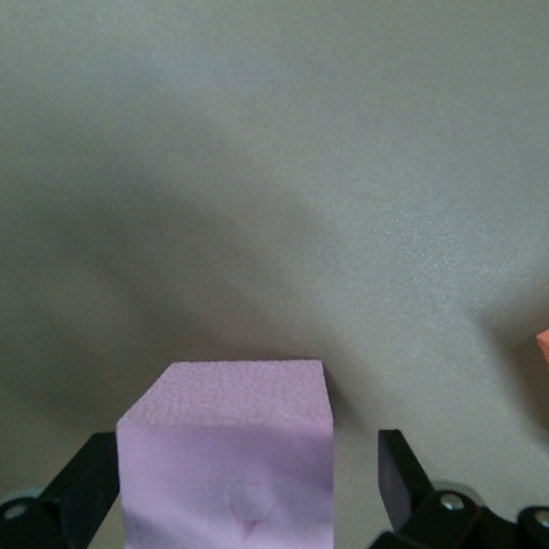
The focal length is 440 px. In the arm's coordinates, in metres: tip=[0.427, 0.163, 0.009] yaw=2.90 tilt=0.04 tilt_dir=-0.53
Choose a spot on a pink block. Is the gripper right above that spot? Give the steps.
Pink block: pixel (225, 445)
Spot straight below the gripper: (249, 437)
Offset right in the picture ≈ -0.001 m
Offset up in the picture ≈ 0.020 m
Picture right, in the arm's axes = (cos(yaw), sin(yaw)) = (cos(2.90), sin(2.90)) = (-0.971, 0.239)
Picture up, in the arm's axes = (-sin(yaw), cos(yaw)) = (-0.239, -0.971)
Move = offset right * picture right + offset up * picture up = -0.001 * (-0.971, 0.239) + 0.020 * (-0.239, -0.971) = (-0.004, -0.020) m
Target = tip + move = (0.427, 0.163) + (-0.004, -0.020) = (0.423, 0.143) m
Length of the move = sqrt((-0.004)^2 + (-0.020)^2) = 0.02040 m
Lined up (within 0.02 m)? 0.02040 >= 0.02, so no
